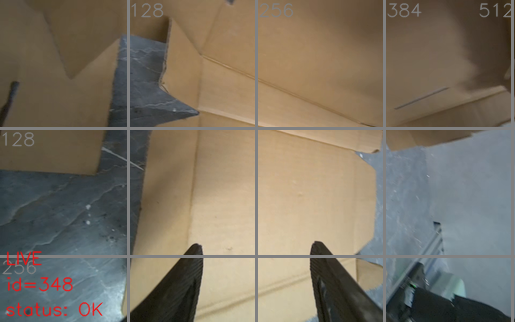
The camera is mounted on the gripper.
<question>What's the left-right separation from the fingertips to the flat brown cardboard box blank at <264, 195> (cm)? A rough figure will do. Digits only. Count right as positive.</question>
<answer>1</answer>
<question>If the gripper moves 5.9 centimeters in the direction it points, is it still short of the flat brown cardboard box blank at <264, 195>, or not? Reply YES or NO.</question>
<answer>YES</answer>
